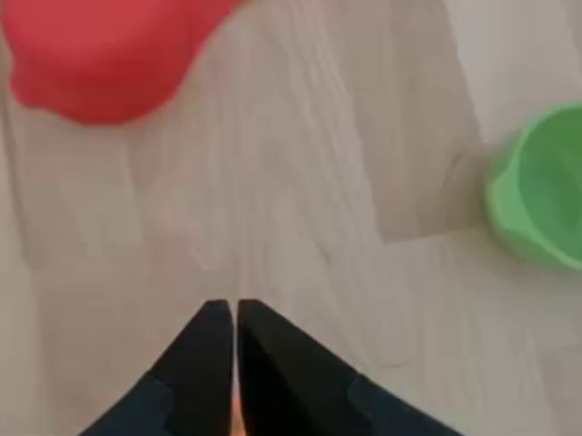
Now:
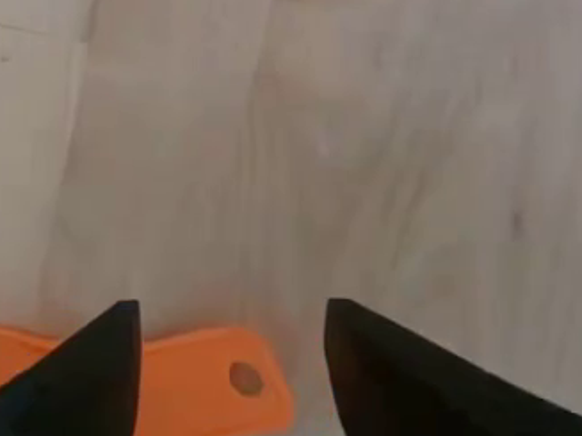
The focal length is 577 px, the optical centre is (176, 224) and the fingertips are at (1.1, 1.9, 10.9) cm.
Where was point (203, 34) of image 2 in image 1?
[102, 228]
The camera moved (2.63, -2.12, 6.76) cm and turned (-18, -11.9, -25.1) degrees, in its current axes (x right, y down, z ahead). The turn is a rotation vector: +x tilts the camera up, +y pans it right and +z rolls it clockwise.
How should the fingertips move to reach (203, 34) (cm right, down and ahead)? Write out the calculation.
Same point in image 1: (102, 228)
Lens distortion: small
With the camera's turn undone = (102, 228) rotated by (18, 11.9, 25.1) degrees = (265, 39)
Shift in x = 265 − 203 = 62 px
Pixels from centre = 265 − 176 = 89 px
Depth = (focal length × move right − pixels from centre × move ahead) / shift = (577 × 2.63 − 89 × 6.76) / 62 = (1517.51 − 601.64) / 62 = 915.87 / 62 = 14.8 cm
Right of the camera = (x − centre x) × depth / focal length = (203 − 176) × 14.8 / 577 = 0.7 cm
Down from the camera = (y − centre y) × depth / focal length = (34 − 224) × 14.8 / 577 = -4.9 cm
From the fingertips = (right, down, depth) − fingertips = (0.7, -4.9, 14.8) − (1.1, 1.9, 10.9) = (-0.4, -6.8, 3.9) cm
Would closing now pinch that exact spot? no
